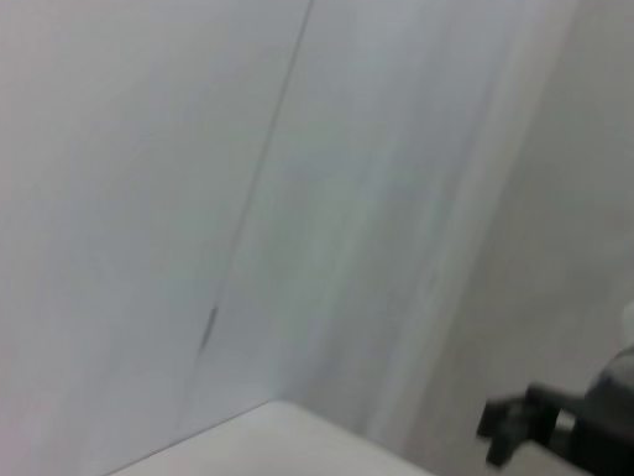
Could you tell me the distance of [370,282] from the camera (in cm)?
101.5

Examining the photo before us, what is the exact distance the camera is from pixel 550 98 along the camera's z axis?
154.1 cm

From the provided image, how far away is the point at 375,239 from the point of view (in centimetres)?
96.7

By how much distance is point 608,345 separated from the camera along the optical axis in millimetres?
1511

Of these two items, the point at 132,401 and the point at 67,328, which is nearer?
the point at 67,328

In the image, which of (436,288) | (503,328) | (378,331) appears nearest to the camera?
(378,331)

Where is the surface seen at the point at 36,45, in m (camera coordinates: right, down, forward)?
(-0.145, -0.100, 0.393)

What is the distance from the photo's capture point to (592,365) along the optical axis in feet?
5.005

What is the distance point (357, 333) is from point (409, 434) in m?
0.716

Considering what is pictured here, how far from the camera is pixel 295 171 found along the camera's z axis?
70.0cm

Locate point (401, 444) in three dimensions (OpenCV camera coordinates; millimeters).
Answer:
(185, 455, 1653)

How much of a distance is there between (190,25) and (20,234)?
174 millimetres

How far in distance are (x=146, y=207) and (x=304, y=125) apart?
207 mm

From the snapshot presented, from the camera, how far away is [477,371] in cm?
162.3

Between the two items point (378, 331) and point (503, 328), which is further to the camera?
point (503, 328)

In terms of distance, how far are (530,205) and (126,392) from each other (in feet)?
3.772

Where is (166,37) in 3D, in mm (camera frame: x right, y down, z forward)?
(-95, -126, 477)

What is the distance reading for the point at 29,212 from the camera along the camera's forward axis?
430 mm

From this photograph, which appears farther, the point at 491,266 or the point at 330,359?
the point at 491,266

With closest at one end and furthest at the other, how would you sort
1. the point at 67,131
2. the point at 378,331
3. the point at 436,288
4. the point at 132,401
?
the point at 67,131 → the point at 132,401 → the point at 378,331 → the point at 436,288

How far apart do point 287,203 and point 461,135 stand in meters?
0.493

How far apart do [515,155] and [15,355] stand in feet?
4.142

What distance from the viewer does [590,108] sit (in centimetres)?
150.9
